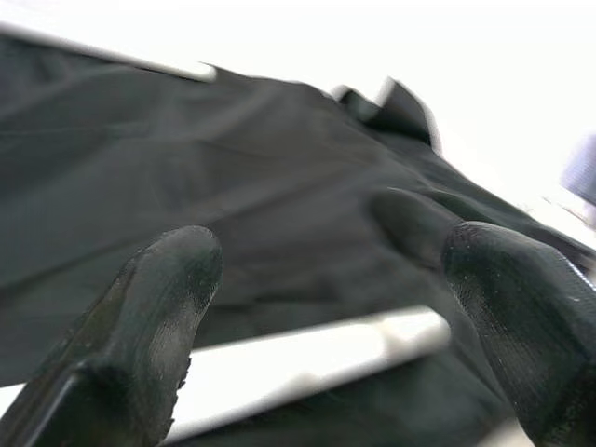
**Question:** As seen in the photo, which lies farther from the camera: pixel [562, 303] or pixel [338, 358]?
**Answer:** pixel [338, 358]

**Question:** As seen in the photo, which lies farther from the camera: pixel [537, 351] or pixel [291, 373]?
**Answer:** pixel [291, 373]

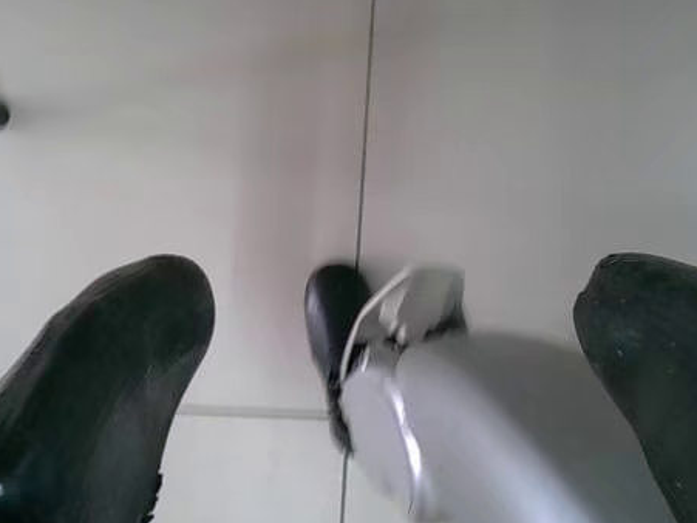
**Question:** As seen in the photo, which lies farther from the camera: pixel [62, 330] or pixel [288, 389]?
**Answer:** pixel [288, 389]

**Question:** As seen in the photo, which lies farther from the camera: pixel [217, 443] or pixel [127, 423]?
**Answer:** pixel [217, 443]

